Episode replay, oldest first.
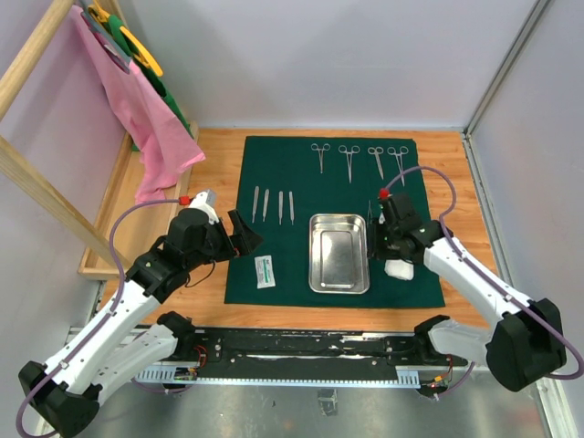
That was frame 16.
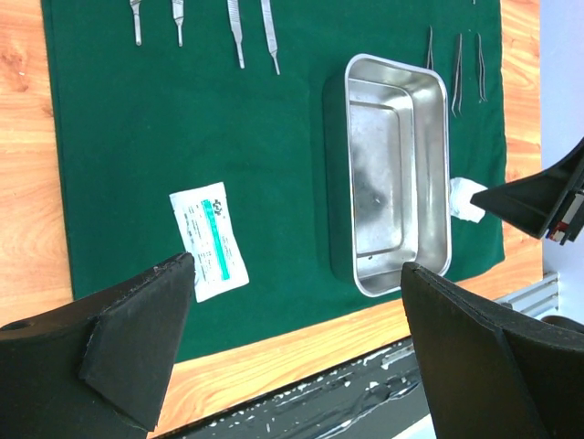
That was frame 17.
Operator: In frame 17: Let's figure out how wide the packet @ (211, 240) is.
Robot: ~1.7 inches
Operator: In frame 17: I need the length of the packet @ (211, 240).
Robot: ~3.6 inches
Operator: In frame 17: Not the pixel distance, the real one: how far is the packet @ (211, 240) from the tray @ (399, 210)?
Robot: ~9.6 inches
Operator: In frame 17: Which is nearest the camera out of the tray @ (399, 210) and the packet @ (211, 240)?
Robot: The packet
